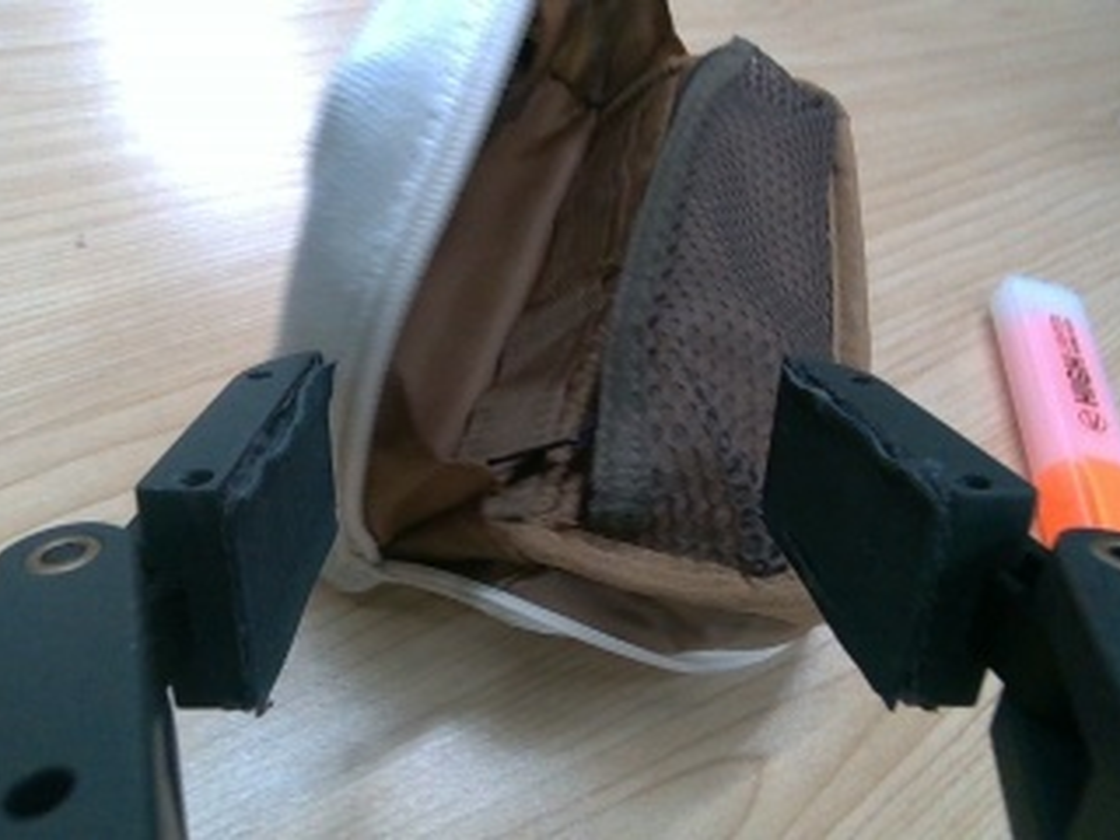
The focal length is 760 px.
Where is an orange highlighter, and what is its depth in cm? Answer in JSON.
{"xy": [1076, 421], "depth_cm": 20.1}
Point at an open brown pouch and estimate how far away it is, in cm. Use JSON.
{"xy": [603, 351], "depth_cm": 14.9}
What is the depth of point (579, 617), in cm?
13.2
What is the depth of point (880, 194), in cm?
29.1
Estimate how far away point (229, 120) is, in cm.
27.3
